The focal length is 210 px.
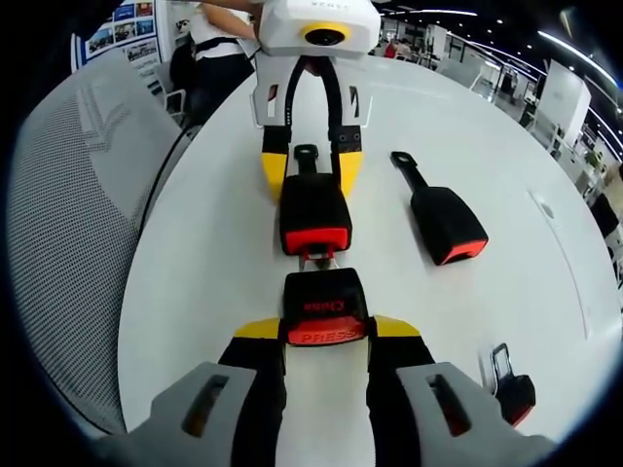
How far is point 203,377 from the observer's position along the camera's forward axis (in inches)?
1.98

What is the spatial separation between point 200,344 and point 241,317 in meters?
0.040

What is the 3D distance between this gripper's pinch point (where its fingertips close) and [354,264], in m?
0.051

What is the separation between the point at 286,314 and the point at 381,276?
0.074 m

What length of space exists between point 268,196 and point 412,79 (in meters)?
0.793

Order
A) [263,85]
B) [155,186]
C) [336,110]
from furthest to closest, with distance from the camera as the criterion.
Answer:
[155,186] > [336,110] > [263,85]

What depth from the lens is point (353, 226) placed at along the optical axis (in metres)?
0.172

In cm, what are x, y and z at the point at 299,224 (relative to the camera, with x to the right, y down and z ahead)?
(-1.3, -0.5, 13.6)

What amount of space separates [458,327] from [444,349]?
22 mm

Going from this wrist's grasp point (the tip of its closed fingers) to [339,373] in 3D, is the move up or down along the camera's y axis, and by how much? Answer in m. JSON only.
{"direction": "down", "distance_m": 0.025}

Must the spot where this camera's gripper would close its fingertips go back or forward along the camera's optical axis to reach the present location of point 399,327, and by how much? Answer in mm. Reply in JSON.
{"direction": "back", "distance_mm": 38}

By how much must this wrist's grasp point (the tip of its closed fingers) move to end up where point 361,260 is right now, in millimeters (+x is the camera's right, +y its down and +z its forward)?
(29, -40, 28)

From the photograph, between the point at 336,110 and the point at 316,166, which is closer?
the point at 336,110

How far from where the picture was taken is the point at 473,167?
233mm

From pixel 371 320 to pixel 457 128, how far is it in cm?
41.1

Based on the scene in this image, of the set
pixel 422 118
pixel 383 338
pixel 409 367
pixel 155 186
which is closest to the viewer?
pixel 409 367

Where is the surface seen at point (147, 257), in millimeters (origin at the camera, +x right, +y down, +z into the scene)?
(-169, 25, 151)

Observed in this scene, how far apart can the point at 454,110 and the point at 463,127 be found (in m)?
0.130

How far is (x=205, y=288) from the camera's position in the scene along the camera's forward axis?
13.8cm

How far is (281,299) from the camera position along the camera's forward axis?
0.444 feet

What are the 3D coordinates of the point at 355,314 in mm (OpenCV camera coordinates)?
(21, 47, 109)

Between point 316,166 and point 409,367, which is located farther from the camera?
point 316,166

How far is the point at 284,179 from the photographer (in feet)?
0.559

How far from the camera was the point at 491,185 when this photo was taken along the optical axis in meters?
0.213

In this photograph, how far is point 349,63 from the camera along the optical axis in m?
0.120

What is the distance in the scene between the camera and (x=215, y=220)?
17.7 cm

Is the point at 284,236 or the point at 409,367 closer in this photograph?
the point at 409,367
